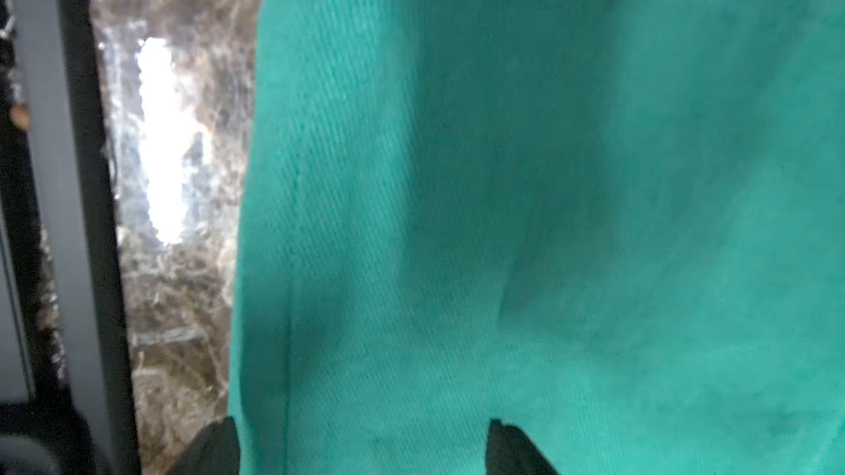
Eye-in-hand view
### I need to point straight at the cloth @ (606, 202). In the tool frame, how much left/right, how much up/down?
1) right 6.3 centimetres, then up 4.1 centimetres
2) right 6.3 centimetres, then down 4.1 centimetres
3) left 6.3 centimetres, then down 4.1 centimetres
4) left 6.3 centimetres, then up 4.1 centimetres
1

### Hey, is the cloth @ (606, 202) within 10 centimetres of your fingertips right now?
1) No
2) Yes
2

